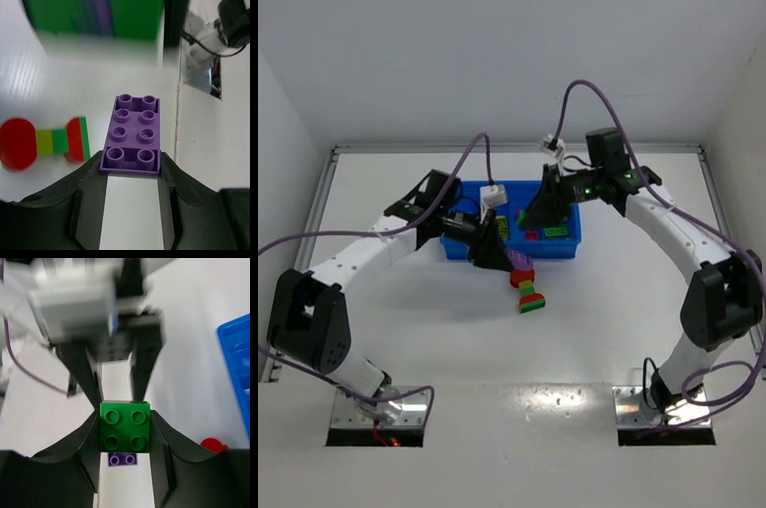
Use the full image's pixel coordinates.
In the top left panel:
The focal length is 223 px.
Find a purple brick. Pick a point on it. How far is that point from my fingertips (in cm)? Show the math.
Where the fingertips would meet: pixel (132, 157), depth ~ 14.9 cm
Purple brick: pixel (132, 131), depth ~ 13.6 cm
Forward = object depth - fingertip depth = 13.6 - 14.9 = -1.3 cm
Right of the fingertips ~ 0.1 cm
Down from the fingertips ~ -1.7 cm
Straight-line distance = sqrt(forward**2 + right**2 + down**2) = sqrt((-1.3)**2 + 0.1**2 + (-1.7)**2) = 2.1 cm
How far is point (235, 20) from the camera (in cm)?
39.0
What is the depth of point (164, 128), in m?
0.42
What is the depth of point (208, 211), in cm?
4.3
